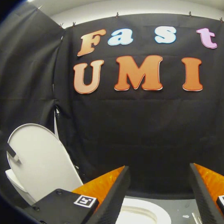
**Range to the surface at column 222, row 135? (in mm) No need to be exact. Number only.**
829

**Please give distance of the surface at column 75, row 164 from the surface at column 144, row 32. (in mm) No need to be exact. Number only.**
2030

**Where along the depth axis is the surface at column 208, row 73, counting from the camera? (in mm) No need to be exact. Number only.**
865

**Of the two, the surface at column 75, row 164 and the surface at column 144, row 32, which is closest to the camera?**
surface at column 144, row 32

**i need the depth for the surface at column 76, row 104
(in mm) No need to be exact. Number only.**
1449

